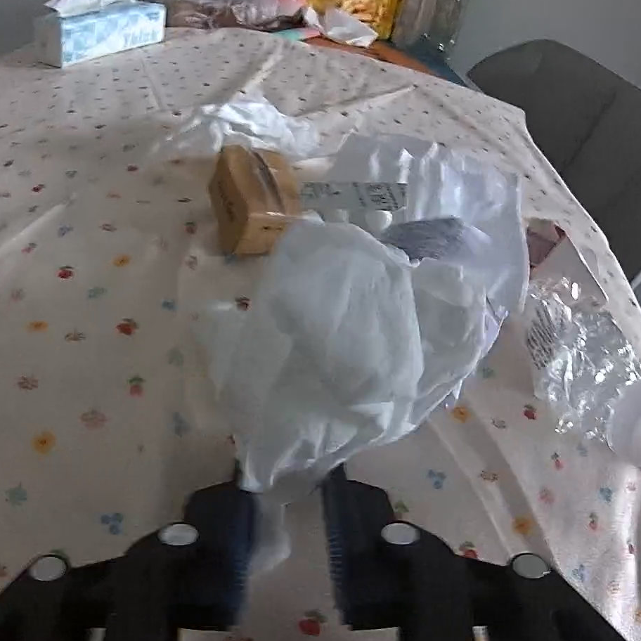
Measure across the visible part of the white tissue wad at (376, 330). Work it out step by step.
Real size ~ 5.6 cm
Edges: (347, 224), (405, 434)
Size in the image = sqrt((405 - 347)**2 + (434 - 224)**2) = 218 px
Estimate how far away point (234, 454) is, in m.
0.131
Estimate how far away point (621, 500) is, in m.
0.140
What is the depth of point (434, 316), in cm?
10.2
